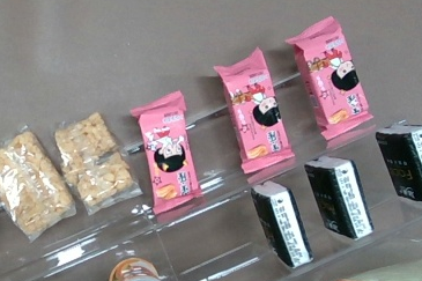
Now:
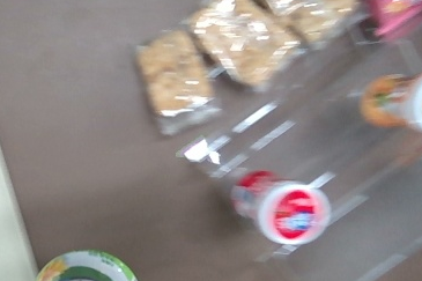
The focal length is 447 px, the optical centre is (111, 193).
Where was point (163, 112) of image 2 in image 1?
out of view
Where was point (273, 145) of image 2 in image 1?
out of view
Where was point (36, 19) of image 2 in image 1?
out of view
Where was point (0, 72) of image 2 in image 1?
out of view
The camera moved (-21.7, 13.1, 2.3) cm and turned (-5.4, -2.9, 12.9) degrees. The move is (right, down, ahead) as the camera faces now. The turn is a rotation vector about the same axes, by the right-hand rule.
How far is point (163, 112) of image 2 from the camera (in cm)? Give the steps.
Same point in image 1: out of view, so can't triangulate
Depth by eye ≈ 47.6 cm
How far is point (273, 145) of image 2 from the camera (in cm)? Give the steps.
Same point in image 1: out of view, so can't triangulate
Depth by eye ≈ 54.1 cm
